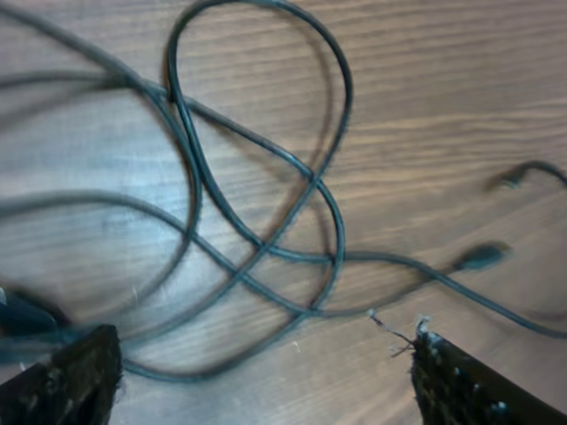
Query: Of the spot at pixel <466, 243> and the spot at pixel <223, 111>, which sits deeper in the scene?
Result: the spot at pixel <466, 243>
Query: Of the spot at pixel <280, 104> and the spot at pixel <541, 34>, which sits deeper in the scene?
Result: the spot at pixel <541, 34>
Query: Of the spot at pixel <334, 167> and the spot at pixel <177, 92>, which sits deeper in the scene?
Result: the spot at pixel <334, 167>
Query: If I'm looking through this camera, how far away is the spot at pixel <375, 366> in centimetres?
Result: 23.0cm
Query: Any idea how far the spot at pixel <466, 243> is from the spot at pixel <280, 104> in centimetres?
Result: 16.5cm
